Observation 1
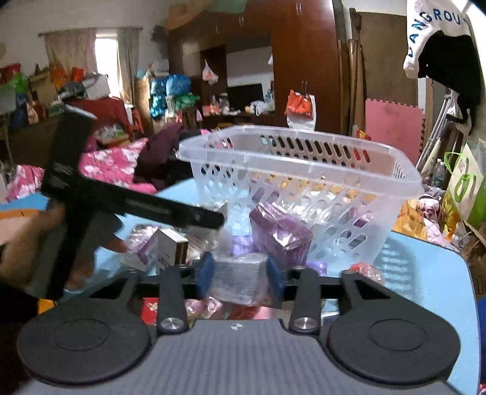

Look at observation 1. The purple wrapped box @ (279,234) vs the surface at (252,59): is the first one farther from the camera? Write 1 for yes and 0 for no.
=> 0
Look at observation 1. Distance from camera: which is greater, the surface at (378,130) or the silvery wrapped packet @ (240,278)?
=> surface at (378,130)
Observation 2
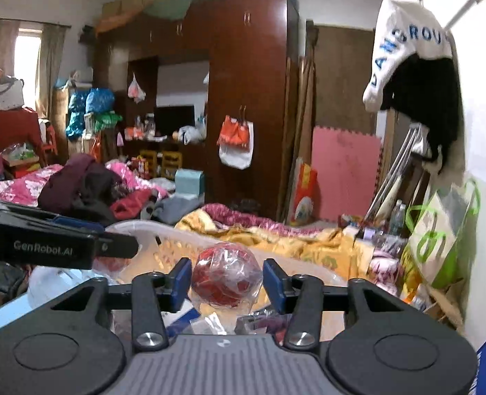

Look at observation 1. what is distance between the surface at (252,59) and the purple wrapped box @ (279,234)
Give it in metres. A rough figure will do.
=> 3.3
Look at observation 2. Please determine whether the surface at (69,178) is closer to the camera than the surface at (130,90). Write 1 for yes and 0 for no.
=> 1
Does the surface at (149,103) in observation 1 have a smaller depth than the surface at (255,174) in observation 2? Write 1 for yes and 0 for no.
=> 0
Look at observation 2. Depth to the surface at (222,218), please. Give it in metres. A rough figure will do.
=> 1.2
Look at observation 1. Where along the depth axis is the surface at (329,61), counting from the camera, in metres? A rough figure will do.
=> 1.8
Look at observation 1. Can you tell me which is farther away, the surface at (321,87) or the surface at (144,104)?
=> surface at (144,104)
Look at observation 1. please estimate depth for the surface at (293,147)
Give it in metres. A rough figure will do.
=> 0.4
